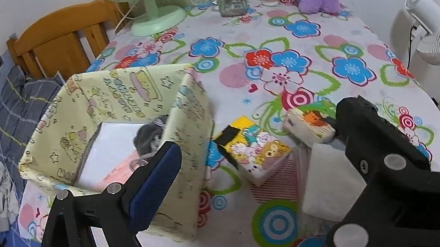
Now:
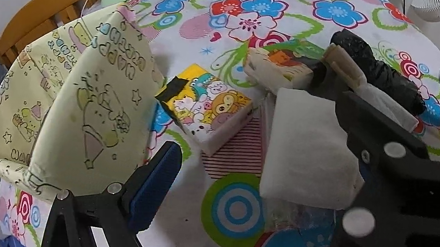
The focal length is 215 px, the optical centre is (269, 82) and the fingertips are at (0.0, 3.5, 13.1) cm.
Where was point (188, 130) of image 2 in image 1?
[243, 169]
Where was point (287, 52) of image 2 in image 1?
[316, 113]
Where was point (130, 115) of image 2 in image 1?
[198, 156]
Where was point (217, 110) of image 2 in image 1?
[266, 155]
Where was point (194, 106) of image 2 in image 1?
[247, 150]
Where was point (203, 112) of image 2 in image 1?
[255, 156]
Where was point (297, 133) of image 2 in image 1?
[327, 173]
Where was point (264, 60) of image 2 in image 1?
[301, 121]
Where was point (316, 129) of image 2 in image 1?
[340, 171]
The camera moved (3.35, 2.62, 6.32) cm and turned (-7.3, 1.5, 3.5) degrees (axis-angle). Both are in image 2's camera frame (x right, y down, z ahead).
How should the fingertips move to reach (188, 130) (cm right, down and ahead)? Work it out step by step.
Same point in image 1: (243, 169)
Lens distortion: too large to triangulate
Depth by eye ≈ 14.4 cm
Right of the camera ≈ -5.8 cm
Down from the camera ≈ 3.5 cm
Offset = (right, down, depth) − fingertips = (-5.8, 3.5, 14.4) − (0.0, 3.5, 13.1) = (-5.8, 0.0, 1.3) cm
Between the fingers? no
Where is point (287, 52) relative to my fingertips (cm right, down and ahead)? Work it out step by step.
Same point in image 1: (316, 113)
Lens distortion: small
With the camera's turn undone = (316, 113) rotated by (7.3, -1.5, -3.5) degrees = (311, 83)
Disparity in y = 83 − 52 = 31 px
Pixels from centre = 83 − 82 = 1 px
Depth = (focal length × move down − pixels from centre × move ahead) ÷ disparity = (215 × 2.62 − 1 × 6.32) ÷ 31 = (563.3 − 6.32) ÷ 31 = 556.98 ÷ 31 = 18.0 cm
Right of the camera = (x − centre x) × depth ÷ focal length = (287 − 269) × 18.0 ÷ 215 = 1.5 cm
Down from the camera = (y − centre y) × depth ÷ focal length = (52 − 82) × 18.0 ÷ 215 = -2.5 cm
Offset = (right, down, depth) − fingertips = (1.5, -2.5, 18.0) − (0.0, 3.5, 13.1) = (1.5, -6.0, 4.9) cm
Between the fingers? no
